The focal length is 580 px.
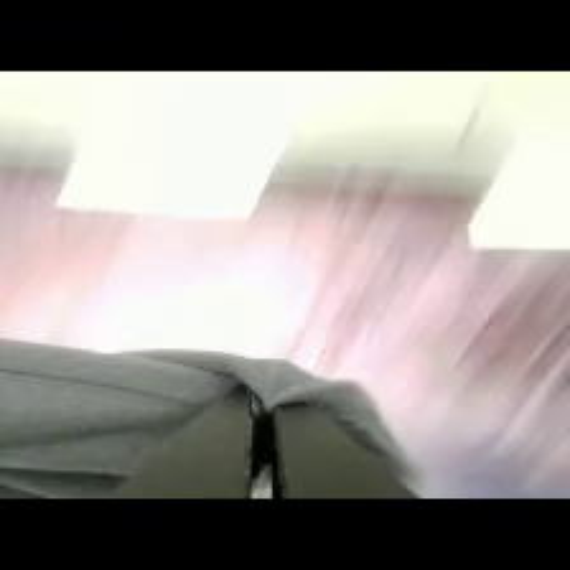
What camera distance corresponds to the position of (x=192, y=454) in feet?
0.381

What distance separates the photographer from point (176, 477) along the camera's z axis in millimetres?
104

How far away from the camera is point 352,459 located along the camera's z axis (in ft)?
0.384

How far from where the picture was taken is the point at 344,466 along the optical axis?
0.368ft
